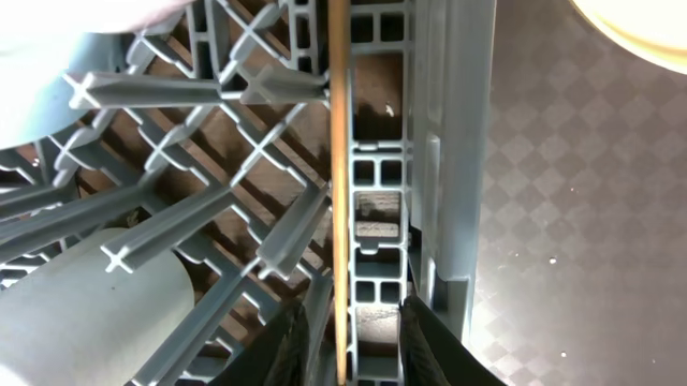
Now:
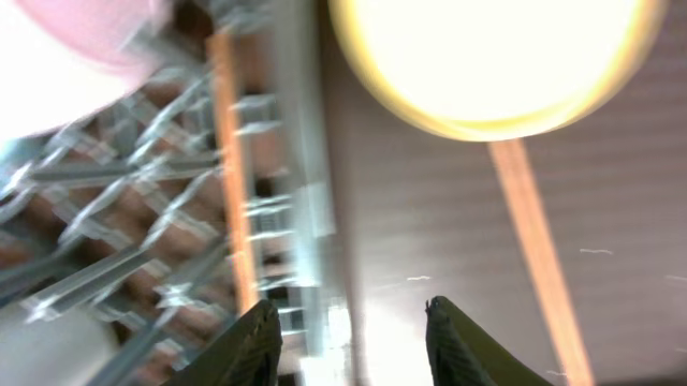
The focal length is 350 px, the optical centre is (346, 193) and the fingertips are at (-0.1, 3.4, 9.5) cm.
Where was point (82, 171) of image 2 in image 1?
[168, 85]
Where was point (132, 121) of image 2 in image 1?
[225, 28]
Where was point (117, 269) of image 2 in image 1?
[203, 212]
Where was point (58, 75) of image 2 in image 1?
out of view
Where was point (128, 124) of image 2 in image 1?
[220, 32]
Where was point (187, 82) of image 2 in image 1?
out of view
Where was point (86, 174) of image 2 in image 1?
[172, 90]
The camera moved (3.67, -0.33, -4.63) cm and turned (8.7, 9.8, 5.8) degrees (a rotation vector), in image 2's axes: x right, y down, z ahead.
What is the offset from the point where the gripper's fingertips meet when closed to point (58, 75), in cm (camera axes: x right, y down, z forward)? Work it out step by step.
Match in image 1: out of view, so can't triangulate
Depth by eye ≈ 12.6 cm
Right of the camera = (x − centre x) × depth ÷ focal length = (58 − 346) × 12.6 ÷ 350 = -10.4 cm
Down from the camera = (y − centre y) × depth ÷ focal length = (75 − 193) × 12.6 ÷ 350 = -4.2 cm
Offset = (right, down, depth) − fingertips = (-10.4, -4.2, 12.6) − (-0.1, 3.4, 9.5) = (-10.3, -7.6, 3.1) cm
Would the fingertips close on that exact spot? no
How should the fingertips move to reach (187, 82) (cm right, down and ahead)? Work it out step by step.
Match in image 1: out of view, so can't triangulate
Depth by eye ≈ 20.6 cm
Right of the camera = (x − centre x) × depth ÷ focal length = (187 − 346) × 20.6 ÷ 350 = -9.4 cm
Down from the camera = (y − centre y) × depth ÷ focal length = (82 − 193) × 20.6 ÷ 350 = -6.5 cm
Offset = (right, down, depth) − fingertips = (-9.4, -6.5, 20.6) − (-0.1, 3.4, 9.5) = (-9.3, -9.9, 11.1) cm
Would the fingertips close on that exact spot? no
